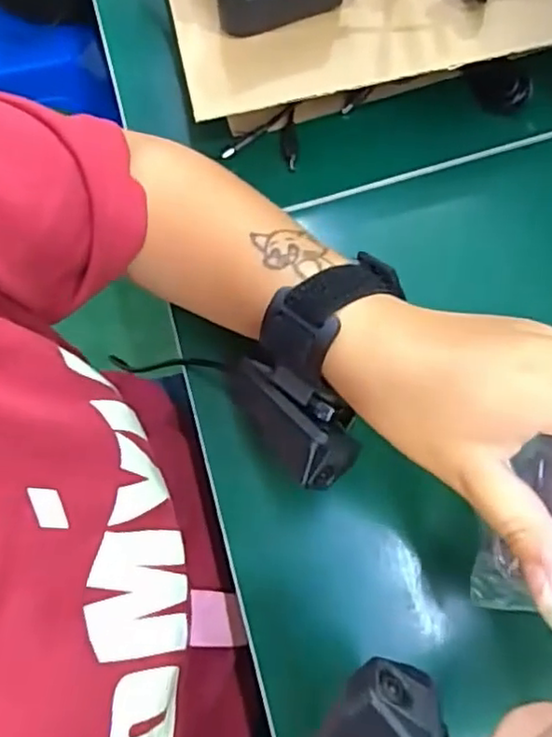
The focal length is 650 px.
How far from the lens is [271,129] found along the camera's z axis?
417 millimetres

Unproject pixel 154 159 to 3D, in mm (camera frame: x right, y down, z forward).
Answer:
(-64, -110, 332)

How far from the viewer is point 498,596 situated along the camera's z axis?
26.6 centimetres

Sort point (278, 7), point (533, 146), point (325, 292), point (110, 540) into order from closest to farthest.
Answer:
1. point (325, 292)
2. point (110, 540)
3. point (278, 7)
4. point (533, 146)

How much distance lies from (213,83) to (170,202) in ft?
0.313

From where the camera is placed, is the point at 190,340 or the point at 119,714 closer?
the point at 119,714

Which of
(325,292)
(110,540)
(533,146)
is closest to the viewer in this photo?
(325,292)

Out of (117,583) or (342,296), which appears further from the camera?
(117,583)

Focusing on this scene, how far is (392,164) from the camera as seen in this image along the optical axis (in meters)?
0.409

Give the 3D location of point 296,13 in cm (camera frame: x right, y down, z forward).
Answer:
(1.2, -20.6, 36.2)

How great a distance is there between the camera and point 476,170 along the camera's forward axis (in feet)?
1.351

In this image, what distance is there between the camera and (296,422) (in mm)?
285

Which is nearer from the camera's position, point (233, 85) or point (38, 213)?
point (38, 213)

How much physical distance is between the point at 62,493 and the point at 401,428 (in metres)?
0.138

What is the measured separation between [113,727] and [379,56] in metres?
0.352

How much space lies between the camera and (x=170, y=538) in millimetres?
326

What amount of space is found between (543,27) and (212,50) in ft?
0.619

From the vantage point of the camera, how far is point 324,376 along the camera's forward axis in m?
0.268

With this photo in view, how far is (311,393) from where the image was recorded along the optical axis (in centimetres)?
28.6

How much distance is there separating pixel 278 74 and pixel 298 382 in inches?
7.35

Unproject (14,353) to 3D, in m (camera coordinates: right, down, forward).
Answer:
(-0.105, -0.006, 0.259)

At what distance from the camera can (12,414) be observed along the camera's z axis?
24.3 centimetres
